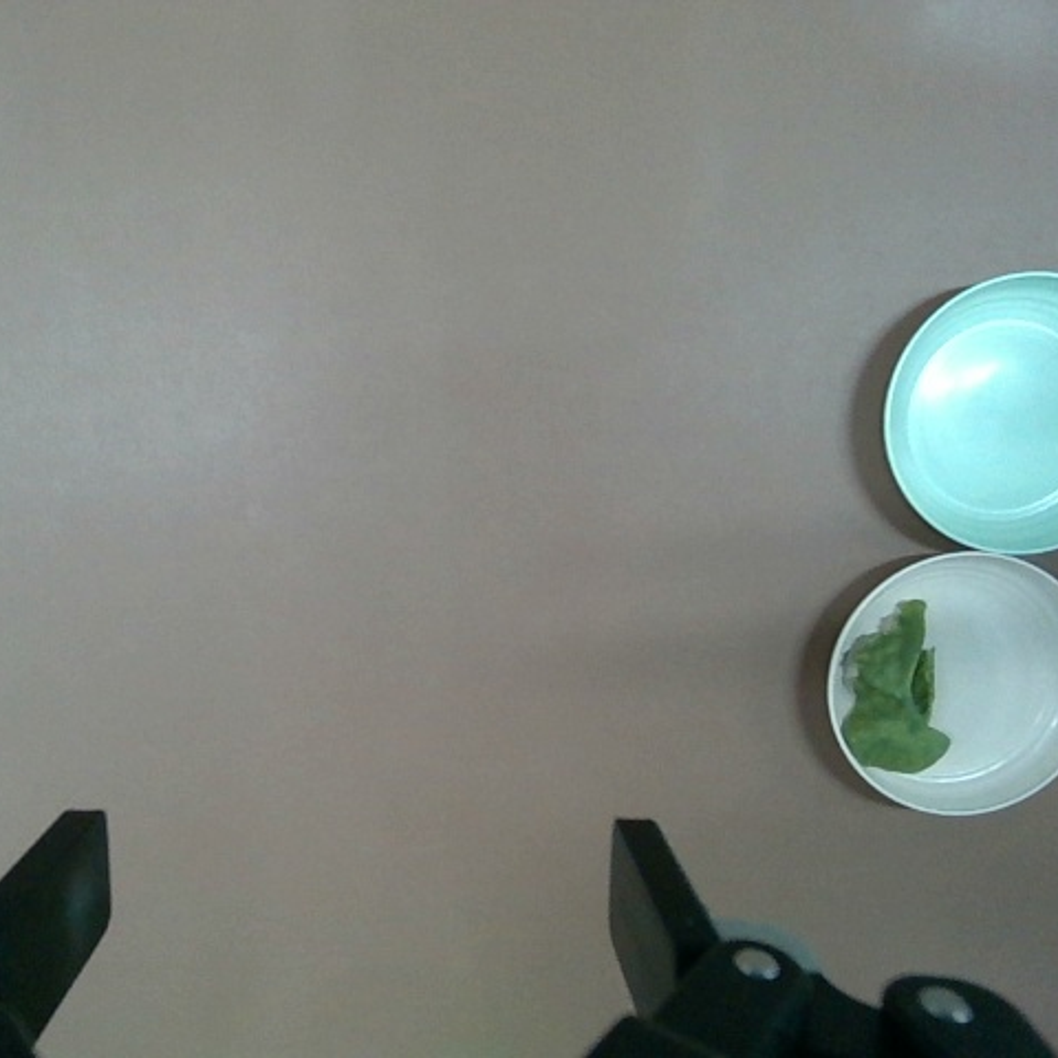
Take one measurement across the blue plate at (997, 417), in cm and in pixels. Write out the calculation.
Actual span ≈ 19.3 cm
Opposite edges: (998, 278), (998, 552)
Span in pixels = 552 − 278 = 274 px
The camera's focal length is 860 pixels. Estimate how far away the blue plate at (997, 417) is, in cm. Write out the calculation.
Distance = focal length × actual span / span in pixels = 860 × 19.3 / 274 = 60.6 cm
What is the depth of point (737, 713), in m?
0.65
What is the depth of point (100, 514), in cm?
64.3
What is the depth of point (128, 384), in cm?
63.3
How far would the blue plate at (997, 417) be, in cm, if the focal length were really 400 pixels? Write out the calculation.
Distance = focal length × actual span / span in pixels = 400 × 19.3 / 274 = 28.2 cm
